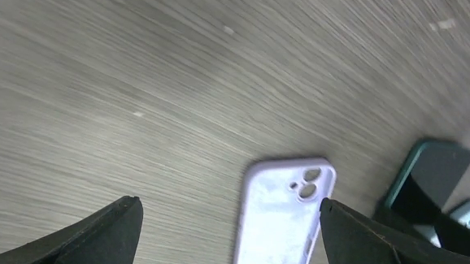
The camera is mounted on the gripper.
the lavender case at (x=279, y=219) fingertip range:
0.140 m.
